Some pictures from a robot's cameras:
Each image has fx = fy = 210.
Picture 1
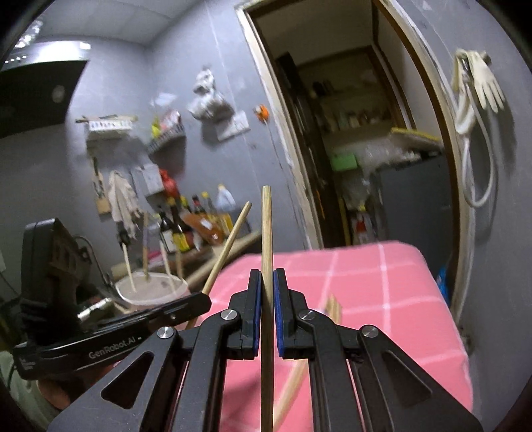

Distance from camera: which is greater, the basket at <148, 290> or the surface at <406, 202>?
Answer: surface at <406, 202>
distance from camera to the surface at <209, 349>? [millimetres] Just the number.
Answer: 59
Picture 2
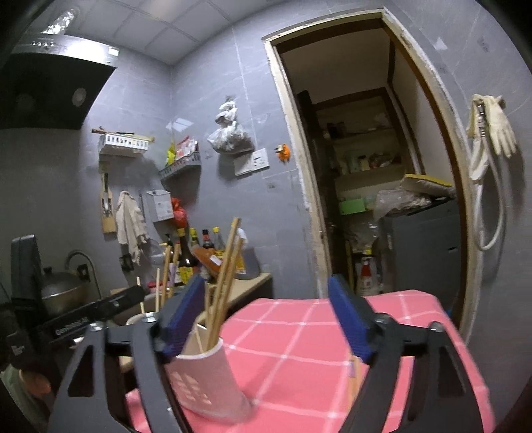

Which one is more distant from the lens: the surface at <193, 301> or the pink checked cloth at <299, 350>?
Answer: pink checked cloth at <299, 350>
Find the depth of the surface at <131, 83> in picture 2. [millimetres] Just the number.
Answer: 854
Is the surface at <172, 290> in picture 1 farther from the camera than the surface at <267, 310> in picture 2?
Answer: Nope.
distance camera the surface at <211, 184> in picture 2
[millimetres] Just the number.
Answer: 1020
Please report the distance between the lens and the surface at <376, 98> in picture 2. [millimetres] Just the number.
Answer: 1631
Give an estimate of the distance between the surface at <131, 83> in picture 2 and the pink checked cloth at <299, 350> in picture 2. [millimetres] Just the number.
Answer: 1514
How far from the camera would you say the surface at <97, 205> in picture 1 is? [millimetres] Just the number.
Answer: 726
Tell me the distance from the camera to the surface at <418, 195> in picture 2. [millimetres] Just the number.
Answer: 970
